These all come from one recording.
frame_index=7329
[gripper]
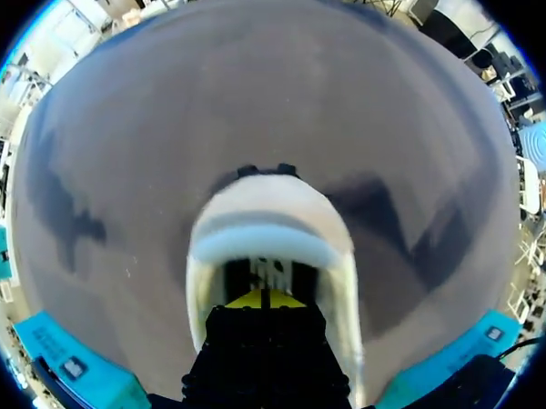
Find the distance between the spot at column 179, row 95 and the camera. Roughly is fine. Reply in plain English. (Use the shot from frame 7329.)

From the lens, the spot at column 179, row 95 is about 0.16 meters away.

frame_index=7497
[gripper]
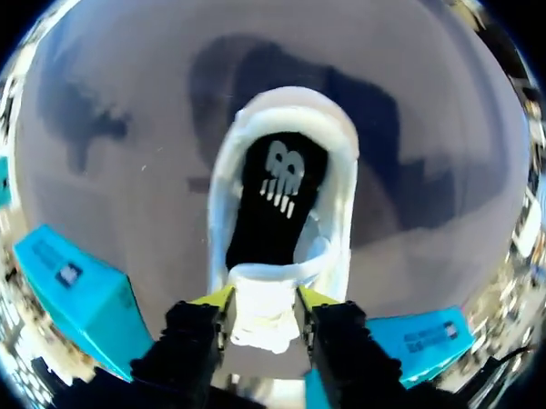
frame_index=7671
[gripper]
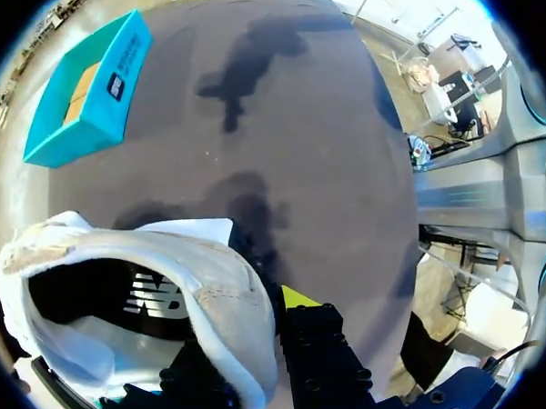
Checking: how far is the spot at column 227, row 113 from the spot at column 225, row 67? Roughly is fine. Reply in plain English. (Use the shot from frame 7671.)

The distance separating the spot at column 227, row 113 and the spot at column 225, row 67 is roughly 0.13 meters.

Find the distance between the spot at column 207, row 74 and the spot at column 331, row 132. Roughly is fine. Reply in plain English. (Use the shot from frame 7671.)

The estimated distance from the spot at column 331, row 132 to the spot at column 207, row 74 is 0.29 meters.

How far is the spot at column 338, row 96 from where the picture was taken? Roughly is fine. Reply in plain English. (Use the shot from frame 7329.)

From where the picture was taken, the spot at column 338, row 96 is about 0.17 meters away.

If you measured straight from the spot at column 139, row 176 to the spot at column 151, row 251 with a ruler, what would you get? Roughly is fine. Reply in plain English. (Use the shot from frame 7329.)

Measured point to point, the spot at column 139, row 176 and the spot at column 151, row 251 are 0.08 meters apart.

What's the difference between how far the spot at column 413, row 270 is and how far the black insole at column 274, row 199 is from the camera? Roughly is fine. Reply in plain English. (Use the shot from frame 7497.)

The spot at column 413, row 270 sits deeper in the scene than the black insole at column 274, row 199, by 0.07 meters.

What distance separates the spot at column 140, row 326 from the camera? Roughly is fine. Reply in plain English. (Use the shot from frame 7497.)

In camera coordinates, the spot at column 140, row 326 has a depth of 0.27 meters.

